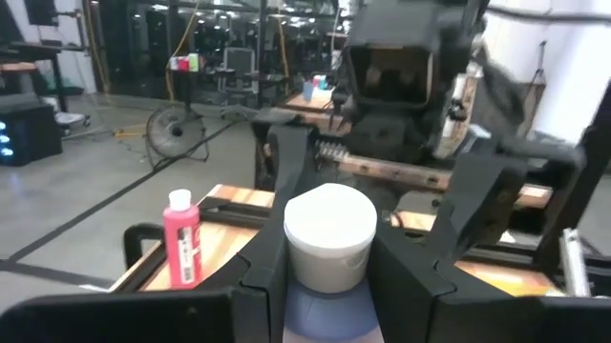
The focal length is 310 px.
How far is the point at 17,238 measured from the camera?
6.157ft

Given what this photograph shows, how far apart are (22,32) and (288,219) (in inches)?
175.23

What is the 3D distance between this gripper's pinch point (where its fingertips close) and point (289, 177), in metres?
0.07

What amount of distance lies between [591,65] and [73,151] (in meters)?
5.59

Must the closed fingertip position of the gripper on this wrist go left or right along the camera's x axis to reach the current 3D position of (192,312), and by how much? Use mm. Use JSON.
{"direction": "left", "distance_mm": 23}

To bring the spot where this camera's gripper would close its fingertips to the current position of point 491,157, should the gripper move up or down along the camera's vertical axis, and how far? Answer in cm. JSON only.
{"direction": "up", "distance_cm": 2.7}

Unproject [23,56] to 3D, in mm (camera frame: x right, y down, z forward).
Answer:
(-2768, -1151, 2984)

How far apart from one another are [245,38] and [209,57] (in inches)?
23.77

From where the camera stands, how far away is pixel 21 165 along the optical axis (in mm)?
2803

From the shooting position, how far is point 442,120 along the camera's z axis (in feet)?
0.59

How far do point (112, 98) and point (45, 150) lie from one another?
1.99 metres

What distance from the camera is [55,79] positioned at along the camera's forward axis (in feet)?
11.72

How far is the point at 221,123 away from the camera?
184.10 inches

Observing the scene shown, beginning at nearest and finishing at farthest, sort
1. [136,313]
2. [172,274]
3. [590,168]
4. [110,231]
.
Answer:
[136,313] < [172,274] < [590,168] < [110,231]

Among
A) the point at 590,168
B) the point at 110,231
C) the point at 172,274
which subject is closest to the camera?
the point at 172,274

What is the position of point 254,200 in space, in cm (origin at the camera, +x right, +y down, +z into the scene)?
(-13.4, 6.6, 78.6)

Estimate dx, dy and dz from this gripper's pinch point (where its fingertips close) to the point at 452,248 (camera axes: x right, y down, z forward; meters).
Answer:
(0.052, 0.013, 0.022)

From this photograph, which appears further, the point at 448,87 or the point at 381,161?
the point at 381,161

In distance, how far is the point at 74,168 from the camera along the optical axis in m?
2.85

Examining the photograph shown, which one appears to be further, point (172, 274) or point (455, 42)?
point (172, 274)

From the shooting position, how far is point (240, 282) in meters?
0.06

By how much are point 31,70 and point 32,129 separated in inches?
24.79

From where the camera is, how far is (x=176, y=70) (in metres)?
4.11

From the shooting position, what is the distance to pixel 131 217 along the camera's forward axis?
2.20 m

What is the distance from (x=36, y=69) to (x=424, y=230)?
391.2cm

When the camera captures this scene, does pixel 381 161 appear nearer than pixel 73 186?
Yes

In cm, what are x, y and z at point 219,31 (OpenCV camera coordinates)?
(-126.1, -204.1, 439.2)
